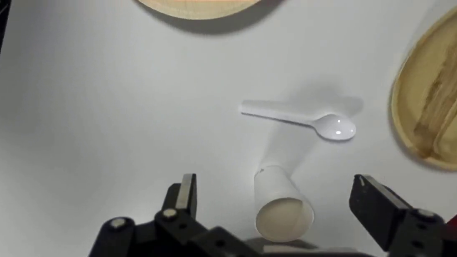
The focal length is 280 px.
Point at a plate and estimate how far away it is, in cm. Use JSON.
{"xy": [439, 88], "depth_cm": 39.2}
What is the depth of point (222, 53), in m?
0.370
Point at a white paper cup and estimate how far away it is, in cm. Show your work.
Position in the image: (284, 214)
Endpoints: (255, 204), (308, 202)
Size in the image = sqrt((308 - 255)^2 + (204 - 202)^2) = 53 px
True size: about 6.9 cm
Depth = focal length * true size / size in the image = 280 * 6.9 / 53 = 36.5 cm
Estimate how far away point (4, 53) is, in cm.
36.8
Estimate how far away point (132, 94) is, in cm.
39.4
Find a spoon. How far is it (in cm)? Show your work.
Position in the image: (334, 126)
Endpoints: (240, 107), (355, 131)
Size in the image = sqrt((355 - 240)^2 + (131 - 107)^2) = 117 px
True size: about 16.5 cm
Depth = focal length * true size / size in the image = 280 * 16.5 / 117 = 39.5 cm
